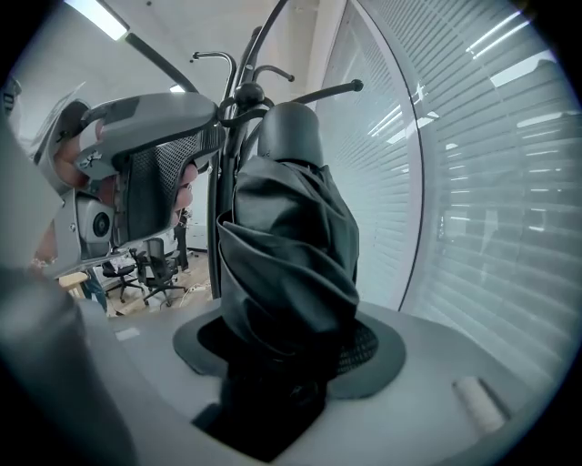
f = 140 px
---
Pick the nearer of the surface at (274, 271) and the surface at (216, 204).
I'd say the surface at (274, 271).

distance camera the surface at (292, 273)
Approximately 6.2 centimeters.

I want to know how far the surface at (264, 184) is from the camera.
About 7.2 centimeters.

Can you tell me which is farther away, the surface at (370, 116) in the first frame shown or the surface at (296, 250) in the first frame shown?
The surface at (370, 116) in the first frame shown is further.

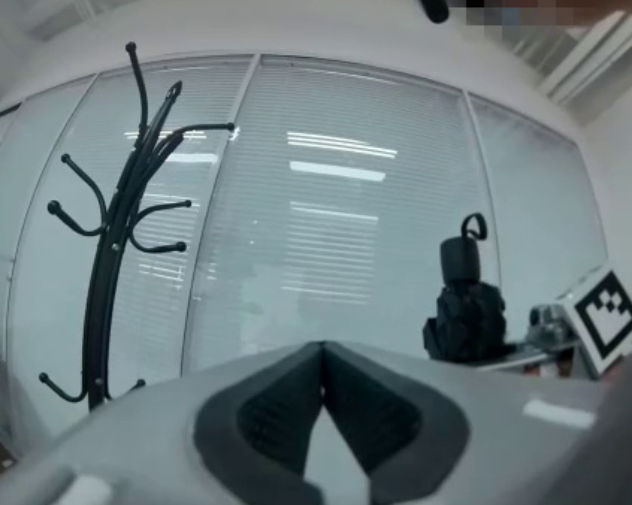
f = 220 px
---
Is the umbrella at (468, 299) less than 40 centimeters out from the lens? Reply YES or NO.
YES

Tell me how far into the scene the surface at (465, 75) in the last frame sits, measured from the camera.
About 90.3 centimeters from the camera.

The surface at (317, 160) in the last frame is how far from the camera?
About 74.3 centimeters.

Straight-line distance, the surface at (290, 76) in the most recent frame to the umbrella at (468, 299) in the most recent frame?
I get 104.8 centimeters.

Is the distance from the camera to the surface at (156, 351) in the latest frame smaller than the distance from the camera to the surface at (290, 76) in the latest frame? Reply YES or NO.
YES

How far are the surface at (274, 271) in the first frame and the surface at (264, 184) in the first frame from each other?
Roughly 4.6 centimeters in a straight line.

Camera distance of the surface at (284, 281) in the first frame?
I'd say 6.2 centimeters.

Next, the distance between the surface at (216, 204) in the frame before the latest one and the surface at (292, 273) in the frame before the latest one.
approx 17.0 centimeters

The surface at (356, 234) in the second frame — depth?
Around 70.7 centimeters.

